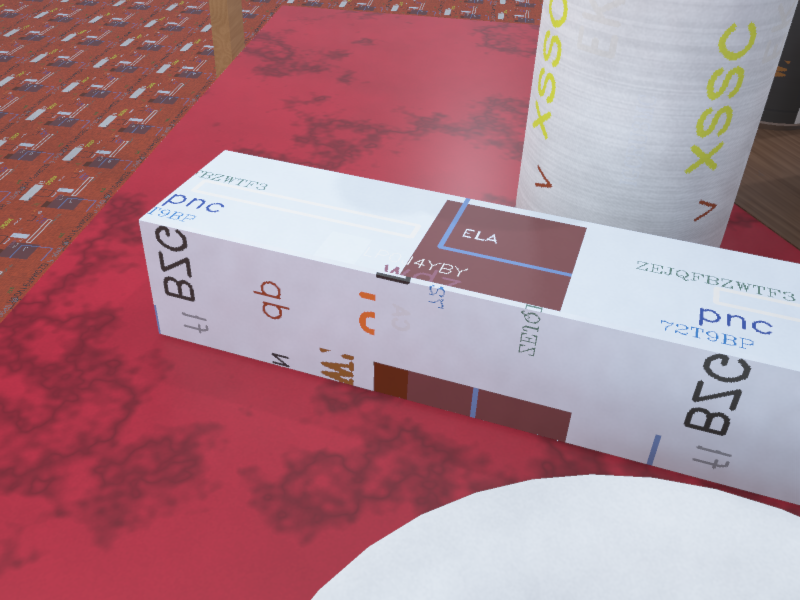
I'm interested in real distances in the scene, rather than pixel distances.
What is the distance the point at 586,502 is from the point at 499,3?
354.7 cm

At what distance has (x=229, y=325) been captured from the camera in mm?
217

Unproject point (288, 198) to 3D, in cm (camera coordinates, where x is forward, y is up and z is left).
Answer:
(21.7, 2.7, 3.0)

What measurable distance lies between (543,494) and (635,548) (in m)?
0.021

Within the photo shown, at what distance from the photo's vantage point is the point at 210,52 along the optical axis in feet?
9.277

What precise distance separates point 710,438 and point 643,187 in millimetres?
73

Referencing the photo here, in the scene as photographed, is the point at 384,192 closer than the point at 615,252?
No

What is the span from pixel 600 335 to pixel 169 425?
10.7 cm

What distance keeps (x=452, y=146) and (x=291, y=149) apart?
6.7cm

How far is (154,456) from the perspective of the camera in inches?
7.56

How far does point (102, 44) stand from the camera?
112.39 inches

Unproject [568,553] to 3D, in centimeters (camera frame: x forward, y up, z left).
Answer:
(16.0, -5.0, -3.4)

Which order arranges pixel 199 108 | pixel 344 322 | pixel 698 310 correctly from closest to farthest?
pixel 698 310, pixel 344 322, pixel 199 108

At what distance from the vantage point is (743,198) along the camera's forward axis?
307 millimetres

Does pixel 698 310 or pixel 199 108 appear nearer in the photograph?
pixel 698 310

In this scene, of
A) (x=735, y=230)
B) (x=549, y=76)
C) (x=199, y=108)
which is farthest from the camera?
(x=199, y=108)

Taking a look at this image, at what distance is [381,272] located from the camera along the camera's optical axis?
0.190m

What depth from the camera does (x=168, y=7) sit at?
3.231 meters

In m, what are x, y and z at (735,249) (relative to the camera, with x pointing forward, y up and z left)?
(0.278, 0.017, -0.116)

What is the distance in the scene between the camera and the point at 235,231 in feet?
0.663

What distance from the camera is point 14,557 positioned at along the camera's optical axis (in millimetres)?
168

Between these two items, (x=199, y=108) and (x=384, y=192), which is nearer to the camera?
(x=384, y=192)

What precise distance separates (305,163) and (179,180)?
49 mm
